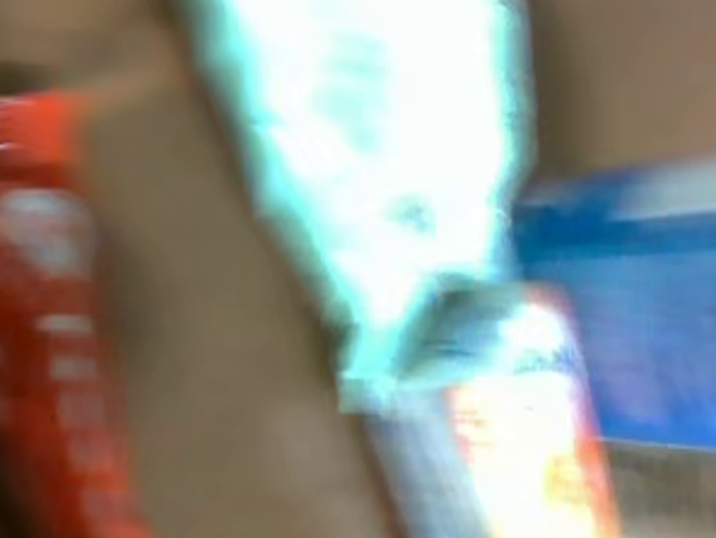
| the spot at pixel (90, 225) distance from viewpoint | 0.123m |
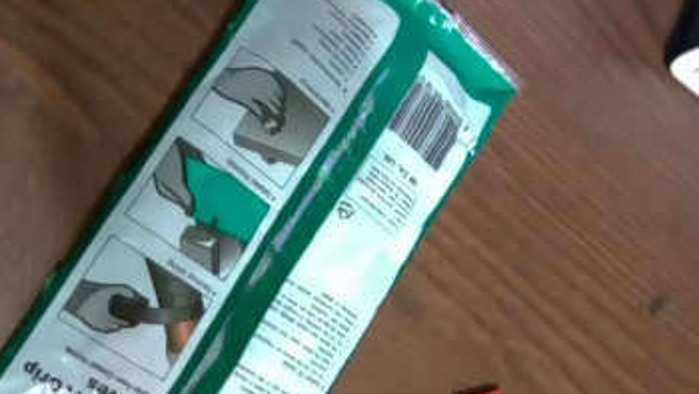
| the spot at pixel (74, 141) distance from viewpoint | 0.250m |
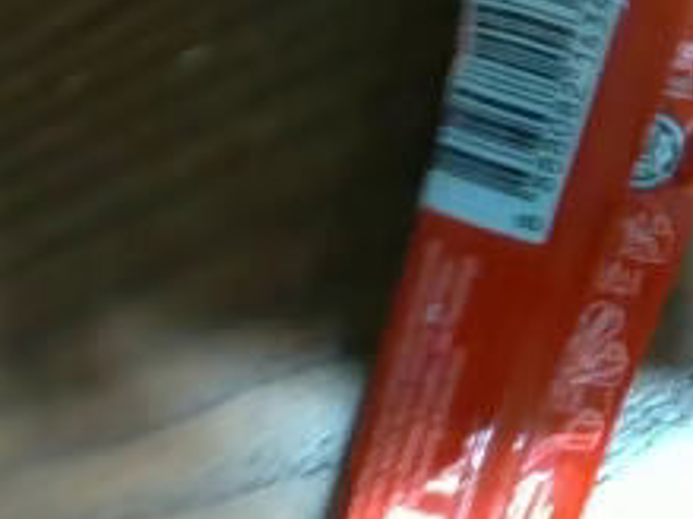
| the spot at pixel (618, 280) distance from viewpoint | 0.108m |
